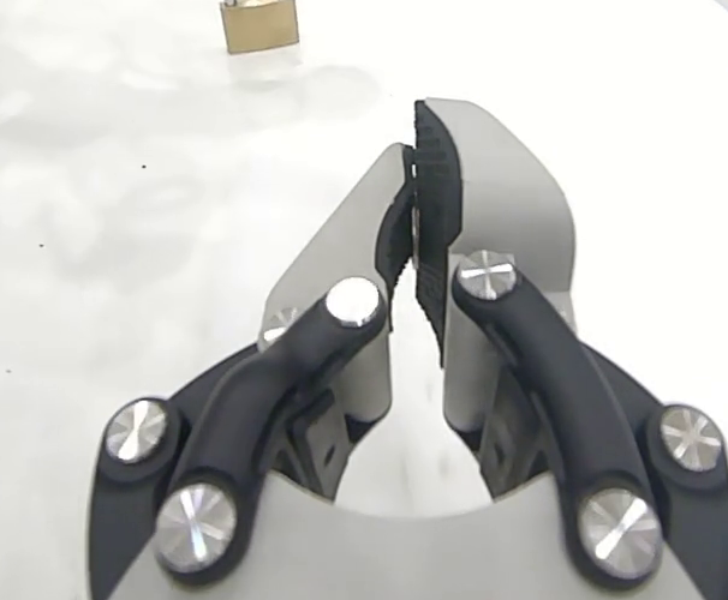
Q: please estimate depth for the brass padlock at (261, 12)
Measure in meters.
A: 0.318 meters
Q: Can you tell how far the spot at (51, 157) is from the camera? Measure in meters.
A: 0.288 meters
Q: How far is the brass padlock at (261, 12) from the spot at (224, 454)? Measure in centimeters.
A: 31.3 centimeters
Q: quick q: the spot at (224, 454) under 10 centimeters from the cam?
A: yes
